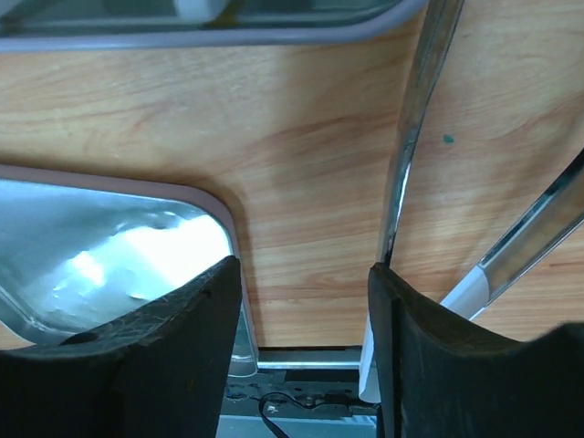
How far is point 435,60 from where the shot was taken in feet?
0.373

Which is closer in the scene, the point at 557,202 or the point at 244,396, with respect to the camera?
the point at 557,202

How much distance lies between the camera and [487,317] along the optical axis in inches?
8.18

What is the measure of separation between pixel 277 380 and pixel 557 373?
31.6cm

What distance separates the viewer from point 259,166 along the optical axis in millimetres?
158

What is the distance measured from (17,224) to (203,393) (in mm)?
173

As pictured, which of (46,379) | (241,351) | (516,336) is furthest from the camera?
(241,351)

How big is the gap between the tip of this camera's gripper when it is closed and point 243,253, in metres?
0.060

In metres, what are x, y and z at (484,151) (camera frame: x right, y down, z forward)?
(0.068, -0.024, 0.133)

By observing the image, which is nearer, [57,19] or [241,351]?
[57,19]

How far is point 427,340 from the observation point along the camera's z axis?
0.065 metres

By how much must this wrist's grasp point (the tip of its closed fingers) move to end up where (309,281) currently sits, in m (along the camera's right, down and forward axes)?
(0.005, 0.016, 0.061)

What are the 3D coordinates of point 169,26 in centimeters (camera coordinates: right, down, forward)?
(-3.7, -5.8, 12.0)

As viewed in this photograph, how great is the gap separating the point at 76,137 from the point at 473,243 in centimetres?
17.3

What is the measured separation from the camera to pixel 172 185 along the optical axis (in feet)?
0.558

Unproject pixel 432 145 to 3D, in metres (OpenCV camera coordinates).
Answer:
(0.050, -0.026, 0.136)

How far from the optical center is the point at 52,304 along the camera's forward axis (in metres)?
0.282

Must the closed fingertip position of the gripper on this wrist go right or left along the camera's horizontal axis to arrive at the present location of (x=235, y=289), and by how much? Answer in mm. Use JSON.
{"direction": "left", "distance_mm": 23}

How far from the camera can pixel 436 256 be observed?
0.179 metres

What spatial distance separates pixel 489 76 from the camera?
11.4cm

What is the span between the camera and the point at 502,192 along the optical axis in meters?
0.145

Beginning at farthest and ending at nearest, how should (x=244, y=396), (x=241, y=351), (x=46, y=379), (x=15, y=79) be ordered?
(x=244, y=396) > (x=241, y=351) > (x=15, y=79) > (x=46, y=379)

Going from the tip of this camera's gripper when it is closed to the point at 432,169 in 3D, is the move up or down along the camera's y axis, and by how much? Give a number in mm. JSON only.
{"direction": "up", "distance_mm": 36}

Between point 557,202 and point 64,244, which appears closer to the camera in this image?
point 557,202

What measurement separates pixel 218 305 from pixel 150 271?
0.422 ft

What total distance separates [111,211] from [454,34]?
164 mm

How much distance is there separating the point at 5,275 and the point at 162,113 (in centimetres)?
19.0
